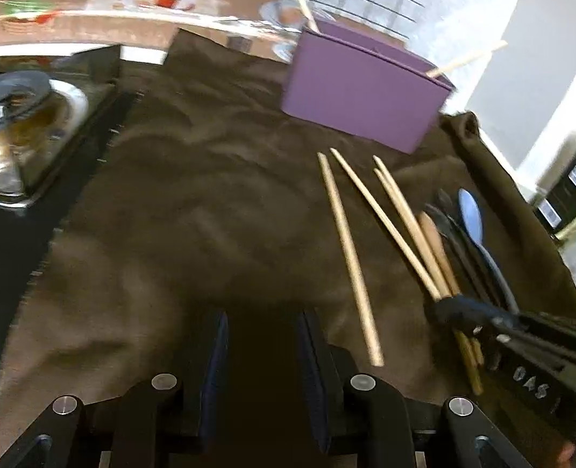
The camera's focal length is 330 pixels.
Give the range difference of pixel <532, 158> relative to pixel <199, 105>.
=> 6.0 cm
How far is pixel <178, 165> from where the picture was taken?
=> 24.1 cm
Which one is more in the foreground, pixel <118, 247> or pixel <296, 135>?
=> pixel <118, 247>
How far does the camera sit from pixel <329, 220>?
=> 25.8 cm
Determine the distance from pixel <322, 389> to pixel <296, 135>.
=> 28.0 cm
